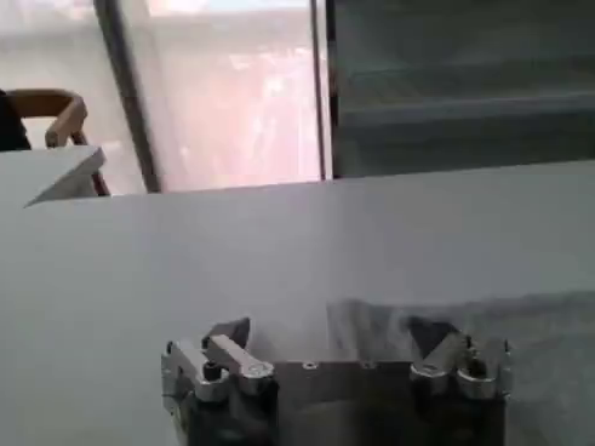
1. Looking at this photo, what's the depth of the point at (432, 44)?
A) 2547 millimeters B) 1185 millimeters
B)
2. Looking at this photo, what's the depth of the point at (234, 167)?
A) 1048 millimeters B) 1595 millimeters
B)
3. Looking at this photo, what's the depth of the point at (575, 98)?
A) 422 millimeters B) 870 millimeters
B)
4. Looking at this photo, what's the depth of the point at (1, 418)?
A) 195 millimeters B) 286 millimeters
A)
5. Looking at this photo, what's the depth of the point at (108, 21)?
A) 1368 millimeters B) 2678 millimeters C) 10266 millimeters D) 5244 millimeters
A)
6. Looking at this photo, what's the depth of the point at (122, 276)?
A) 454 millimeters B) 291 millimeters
B)
